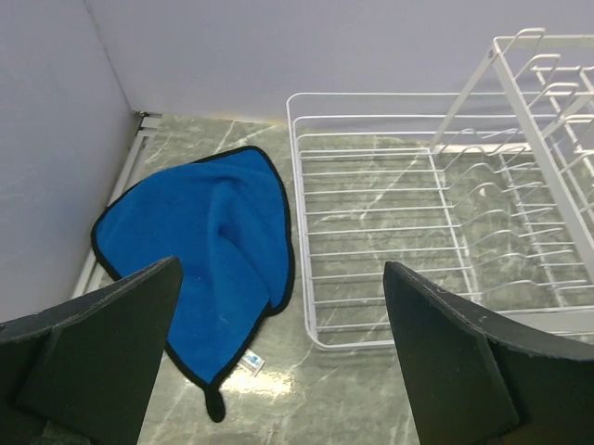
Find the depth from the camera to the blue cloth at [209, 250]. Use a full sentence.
Relative to the camera, the blue cloth at [209, 250] sits at a depth of 42.5cm.

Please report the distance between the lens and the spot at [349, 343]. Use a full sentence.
The distance from the camera to the spot at [349, 343] is 42.1cm.

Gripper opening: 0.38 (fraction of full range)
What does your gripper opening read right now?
0.38 of full range

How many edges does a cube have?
12 edges

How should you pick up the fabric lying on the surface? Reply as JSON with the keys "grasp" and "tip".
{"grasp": "pinch a raised fold", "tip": "lift slowly so it doesn't slip or snag on the rack"}

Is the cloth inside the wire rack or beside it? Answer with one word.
Beside

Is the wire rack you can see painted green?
No, it's white.

